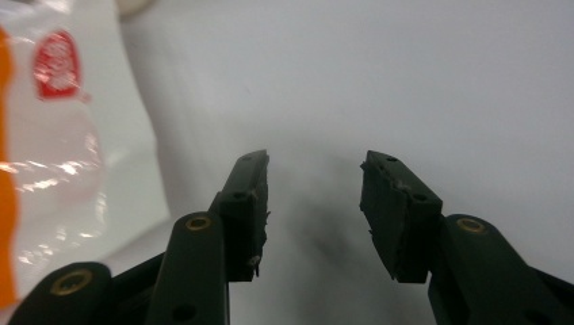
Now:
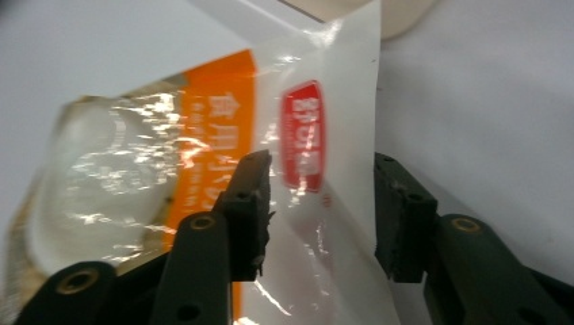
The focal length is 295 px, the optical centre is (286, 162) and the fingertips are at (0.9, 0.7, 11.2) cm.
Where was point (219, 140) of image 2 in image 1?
out of view
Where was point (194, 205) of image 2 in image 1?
out of view
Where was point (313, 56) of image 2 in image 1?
[58, 16]
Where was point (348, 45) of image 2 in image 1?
[87, 11]
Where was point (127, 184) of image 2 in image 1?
out of view
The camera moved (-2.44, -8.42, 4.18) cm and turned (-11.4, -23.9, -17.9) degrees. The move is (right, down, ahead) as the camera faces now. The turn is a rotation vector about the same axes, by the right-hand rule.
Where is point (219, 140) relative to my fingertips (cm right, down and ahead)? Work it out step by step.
Same point in image 1: out of view, so can't triangulate
Depth ≈ 13.0 cm
Right of the camera = (x - centre x) · depth / focal length = (219 - 286) · 13.0 / 295 = -3.0 cm
Down from the camera = (y - centre y) · depth / focal length = (140 - 162) · 13.0 / 295 = -1.0 cm
Offset = (right, down, depth) - fingertips = (-3.0, -1.0, 13.0) - (0.9, 0.7, 11.2) = (-3.9, -1.7, 1.8) cm
Between the fingers? no
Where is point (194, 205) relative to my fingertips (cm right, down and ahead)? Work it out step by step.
Same point in image 1: out of view, so can't triangulate
Depth ≈ 12.6 cm
Right of the camera = (x - centre x) · depth / focal length = (194 - 286) · 12.6 / 295 = -3.9 cm
Down from the camera = (y - centre y) · depth / focal length = (205 - 162) · 12.6 / 295 = 1.8 cm
Offset = (right, down, depth) - fingertips = (-3.9, 1.8, 12.6) - (0.9, 0.7, 11.2) = (-4.8, 1.1, 1.4) cm
Between the fingers? maybe
